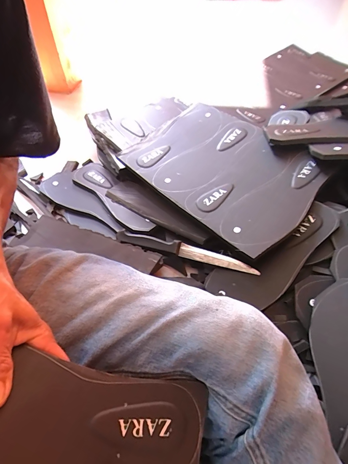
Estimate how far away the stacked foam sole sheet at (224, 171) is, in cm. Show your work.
Opposite edges: (162, 125), (299, 223)
Physical span across the view ≈ 32.5 cm
Span in the image = √((299 − 162)² + (223 − 125)²) = 168 px
Focal length ≈ 270 px
Distance from the camera = focal length × physical span / span in the image = 270 × 32.5 / 168 = 52.2 cm
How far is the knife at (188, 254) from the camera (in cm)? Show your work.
Opposite edges: (117, 233), (258, 271)
Physical span across the view ≈ 25.6 cm
Span in the image = √((258 − 117)² + (271 − 233)²) = 146 px
Distance from the camera = focal length × physical span / span in the image = 270 × 25.6 / 146 = 47.3 cm
